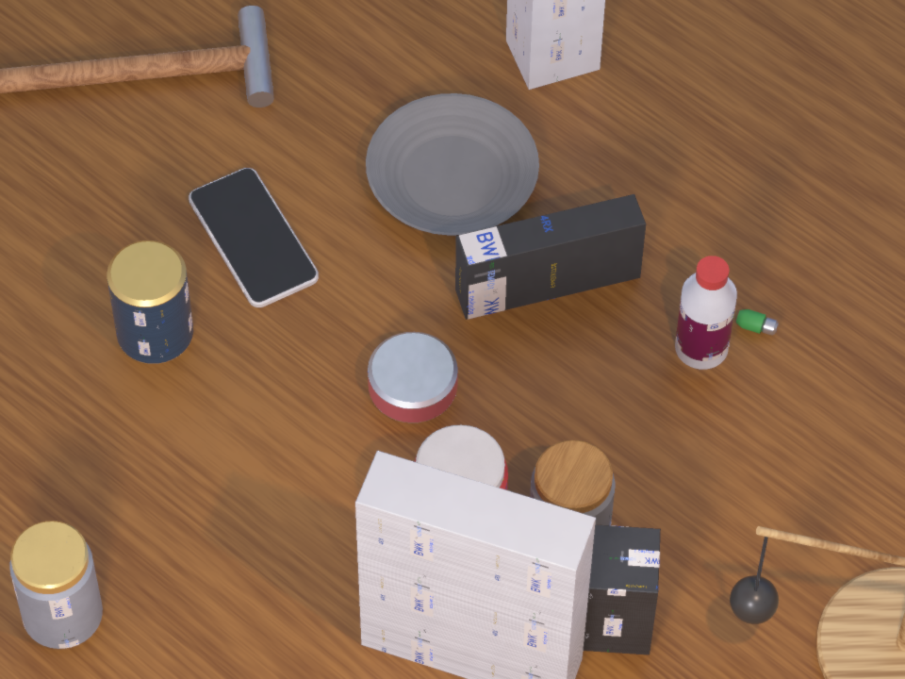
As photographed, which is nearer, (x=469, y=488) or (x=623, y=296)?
(x=469, y=488)

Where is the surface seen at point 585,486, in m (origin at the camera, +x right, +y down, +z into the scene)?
(0.120, 0.132, 2.727)

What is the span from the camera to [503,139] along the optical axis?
3032mm

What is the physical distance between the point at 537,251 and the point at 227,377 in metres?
0.320

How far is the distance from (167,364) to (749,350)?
22.01 inches

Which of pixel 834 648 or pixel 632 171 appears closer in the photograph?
pixel 834 648

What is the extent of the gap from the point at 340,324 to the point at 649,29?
0.475 meters

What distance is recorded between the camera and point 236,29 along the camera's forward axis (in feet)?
10.231

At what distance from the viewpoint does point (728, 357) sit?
291.2cm

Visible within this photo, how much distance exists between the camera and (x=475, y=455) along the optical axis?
105.97 inches

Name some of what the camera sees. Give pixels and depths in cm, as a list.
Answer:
- jar [56,585]: 264.4 cm
- box [470,574]: 255.9 cm

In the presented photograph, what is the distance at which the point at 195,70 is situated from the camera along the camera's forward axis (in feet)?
10.076

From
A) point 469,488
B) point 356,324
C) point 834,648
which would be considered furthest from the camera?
point 356,324

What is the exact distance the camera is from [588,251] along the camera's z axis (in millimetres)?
2892

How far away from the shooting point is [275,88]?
10.102 feet

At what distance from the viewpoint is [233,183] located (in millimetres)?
3007

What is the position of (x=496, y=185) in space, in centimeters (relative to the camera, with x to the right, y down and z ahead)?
(4.4, -15.3, 301.3)

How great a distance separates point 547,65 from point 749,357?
37.8 cm
